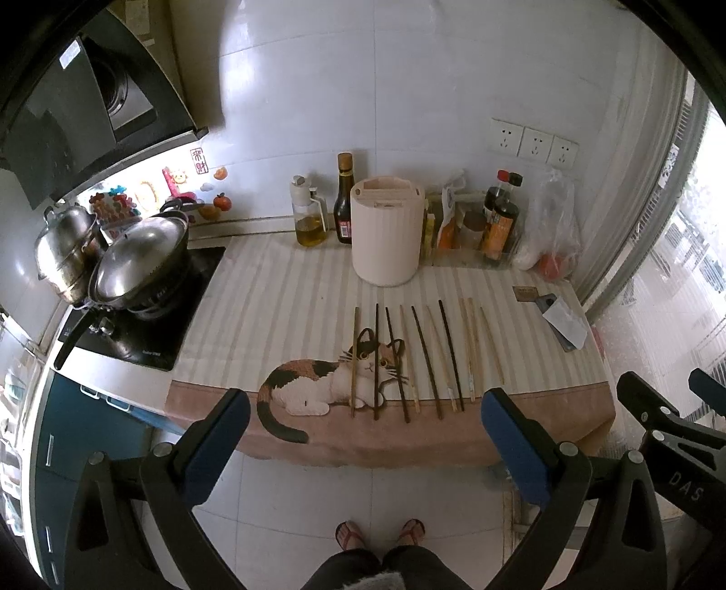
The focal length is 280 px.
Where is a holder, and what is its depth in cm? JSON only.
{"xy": [388, 232], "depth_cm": 49.2}
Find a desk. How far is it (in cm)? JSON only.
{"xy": [272, 291], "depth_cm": 60.5}
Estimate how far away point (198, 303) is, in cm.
58.4
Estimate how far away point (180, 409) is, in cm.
42.9
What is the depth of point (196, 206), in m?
0.663
